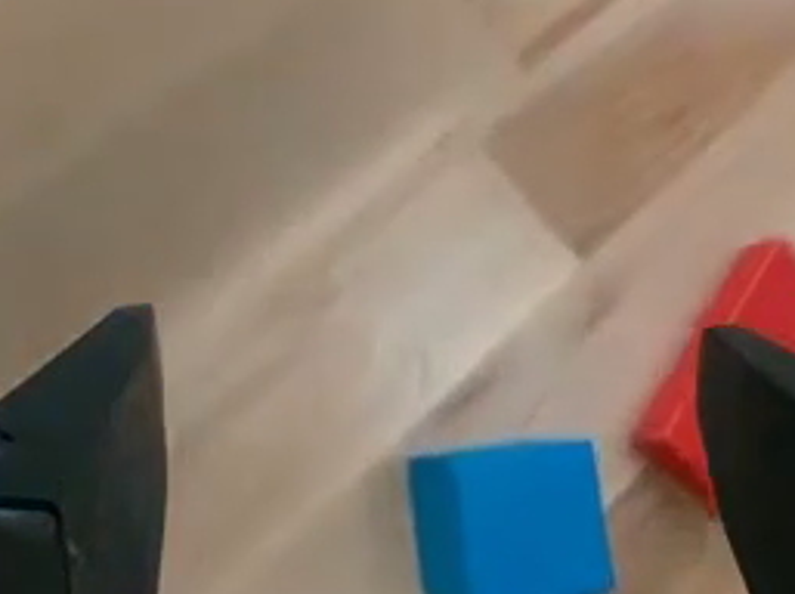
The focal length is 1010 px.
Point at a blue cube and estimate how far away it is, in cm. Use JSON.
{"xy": [511, 527], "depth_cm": 19.1}
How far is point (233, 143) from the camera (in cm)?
22.1
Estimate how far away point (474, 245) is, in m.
0.23
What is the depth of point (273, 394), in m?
0.21
